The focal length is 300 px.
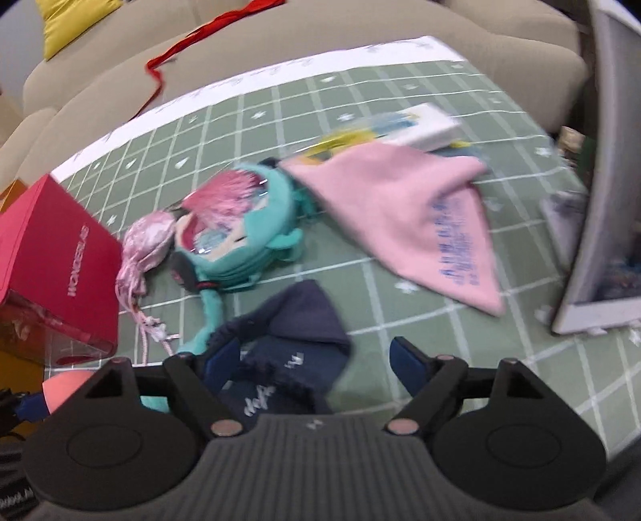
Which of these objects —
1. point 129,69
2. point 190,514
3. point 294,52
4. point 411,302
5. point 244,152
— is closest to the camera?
point 190,514

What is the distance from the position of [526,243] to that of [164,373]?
0.235 meters

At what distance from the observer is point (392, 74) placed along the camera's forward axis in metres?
0.313

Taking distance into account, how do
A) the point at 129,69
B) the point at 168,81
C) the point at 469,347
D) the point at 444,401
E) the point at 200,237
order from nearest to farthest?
the point at 444,401, the point at 469,347, the point at 200,237, the point at 168,81, the point at 129,69

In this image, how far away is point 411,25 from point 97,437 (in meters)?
0.672

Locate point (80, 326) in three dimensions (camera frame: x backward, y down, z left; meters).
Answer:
(-0.168, 0.040, 0.172)

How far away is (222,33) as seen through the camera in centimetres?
50.4

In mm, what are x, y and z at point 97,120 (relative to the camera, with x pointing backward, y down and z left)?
(-474, -333, 483)

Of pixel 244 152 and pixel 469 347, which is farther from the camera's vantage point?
pixel 244 152

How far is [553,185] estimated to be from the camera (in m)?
0.200

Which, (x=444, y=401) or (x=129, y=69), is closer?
(x=444, y=401)

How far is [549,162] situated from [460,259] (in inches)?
6.59

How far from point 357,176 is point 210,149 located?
0.191 m

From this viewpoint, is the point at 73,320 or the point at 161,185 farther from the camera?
the point at 161,185

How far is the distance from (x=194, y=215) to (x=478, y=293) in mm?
209

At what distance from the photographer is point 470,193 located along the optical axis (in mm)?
187

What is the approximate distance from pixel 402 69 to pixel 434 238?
0.278 meters

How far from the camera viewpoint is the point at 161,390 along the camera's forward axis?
0.084 m

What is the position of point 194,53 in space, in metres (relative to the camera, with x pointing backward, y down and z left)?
(-0.492, -0.473, 0.263)

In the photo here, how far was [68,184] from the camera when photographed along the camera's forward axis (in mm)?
360

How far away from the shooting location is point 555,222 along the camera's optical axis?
0.586 ft

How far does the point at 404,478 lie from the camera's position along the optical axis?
4.3 centimetres

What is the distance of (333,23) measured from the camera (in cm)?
44.2
